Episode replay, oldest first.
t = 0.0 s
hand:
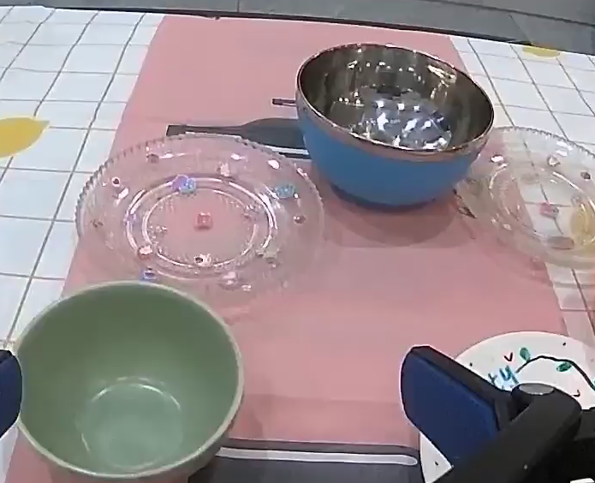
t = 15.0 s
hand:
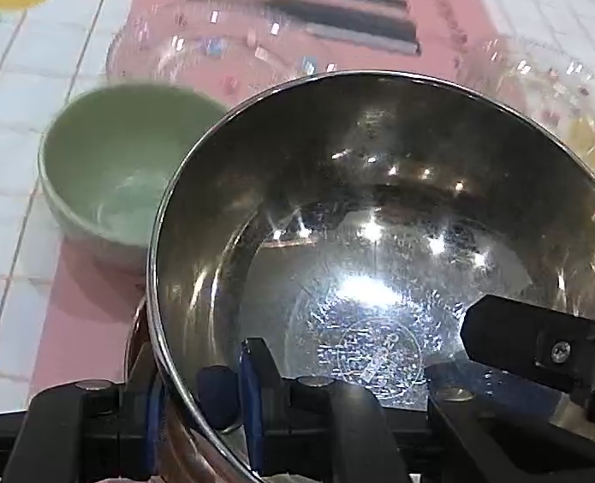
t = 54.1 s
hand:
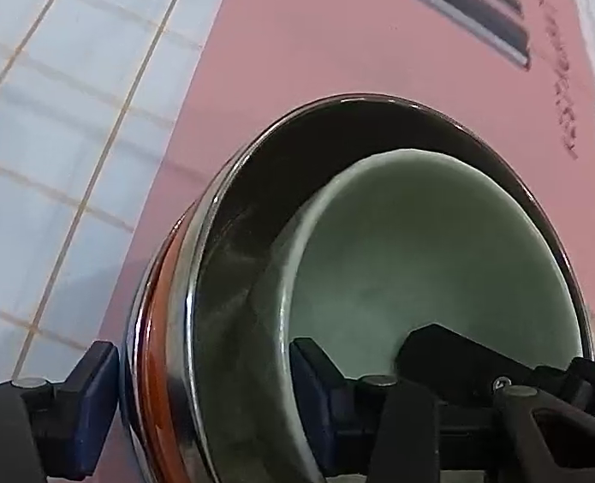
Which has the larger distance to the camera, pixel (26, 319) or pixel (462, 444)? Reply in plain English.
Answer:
From the camera's viewpoint, the farther of pixel (26, 319) and pixel (462, 444) is pixel (26, 319).
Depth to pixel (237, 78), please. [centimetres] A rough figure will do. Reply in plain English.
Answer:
The range from the camera to pixel (237, 78) is 27cm.
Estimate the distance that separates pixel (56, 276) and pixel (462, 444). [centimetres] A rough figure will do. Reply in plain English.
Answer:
The distance from pixel (56, 276) to pixel (462, 444) is 15cm.
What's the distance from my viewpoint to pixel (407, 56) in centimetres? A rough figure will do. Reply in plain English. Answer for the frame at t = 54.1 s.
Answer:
The distance from the camera to pixel (407, 56) comes out to 34cm.
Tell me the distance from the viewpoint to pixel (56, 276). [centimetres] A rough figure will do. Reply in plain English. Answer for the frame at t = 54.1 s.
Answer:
The distance between the lens and pixel (56, 276) is 20cm.
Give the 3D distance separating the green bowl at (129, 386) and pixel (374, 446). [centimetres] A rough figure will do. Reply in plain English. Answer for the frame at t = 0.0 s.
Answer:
The distance of the green bowl at (129, 386) from pixel (374, 446) is about 12cm.
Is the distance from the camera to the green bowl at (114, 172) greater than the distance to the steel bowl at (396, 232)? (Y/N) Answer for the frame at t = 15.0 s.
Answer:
Y
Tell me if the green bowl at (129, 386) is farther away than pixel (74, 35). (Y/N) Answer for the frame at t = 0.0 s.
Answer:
N
